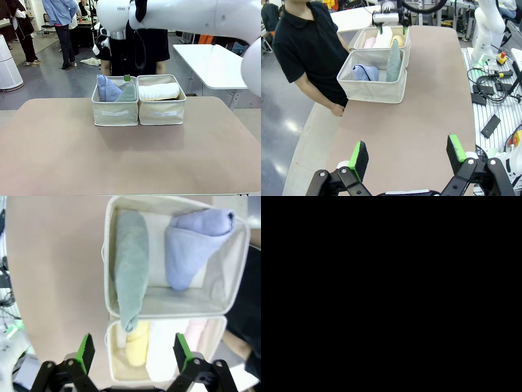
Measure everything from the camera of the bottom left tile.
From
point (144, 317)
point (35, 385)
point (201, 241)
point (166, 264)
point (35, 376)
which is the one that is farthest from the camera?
point (35, 376)

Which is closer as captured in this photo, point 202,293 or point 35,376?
point 202,293

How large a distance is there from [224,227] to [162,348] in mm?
289

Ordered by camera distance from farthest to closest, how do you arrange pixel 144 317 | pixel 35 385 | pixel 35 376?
1. pixel 35 376
2. pixel 144 317
3. pixel 35 385

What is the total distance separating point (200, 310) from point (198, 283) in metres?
0.13

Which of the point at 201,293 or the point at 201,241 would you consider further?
the point at 201,293

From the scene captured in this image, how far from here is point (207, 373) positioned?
8.0cm

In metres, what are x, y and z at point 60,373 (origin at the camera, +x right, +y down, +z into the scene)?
(-0.049, 0.052, 0.083)

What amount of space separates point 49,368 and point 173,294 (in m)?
0.34

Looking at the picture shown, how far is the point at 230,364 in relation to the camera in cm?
73.5

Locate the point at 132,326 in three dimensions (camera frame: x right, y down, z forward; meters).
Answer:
(-0.001, 0.043, 0.212)

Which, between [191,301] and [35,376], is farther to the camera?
[35,376]

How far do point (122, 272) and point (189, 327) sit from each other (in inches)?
10.25

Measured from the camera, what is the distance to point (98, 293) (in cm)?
40.0

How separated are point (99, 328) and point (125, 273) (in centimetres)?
26.6

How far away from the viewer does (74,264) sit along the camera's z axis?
14.17 inches

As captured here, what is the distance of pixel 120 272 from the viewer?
248 mm

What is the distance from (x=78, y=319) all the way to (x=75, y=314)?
2.1cm

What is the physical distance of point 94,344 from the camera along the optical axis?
0.48m

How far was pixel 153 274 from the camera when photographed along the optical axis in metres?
0.38

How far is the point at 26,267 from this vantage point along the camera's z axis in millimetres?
346

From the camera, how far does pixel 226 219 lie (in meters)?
0.16

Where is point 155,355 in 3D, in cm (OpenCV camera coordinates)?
(5.9, 14.7, 35.6)
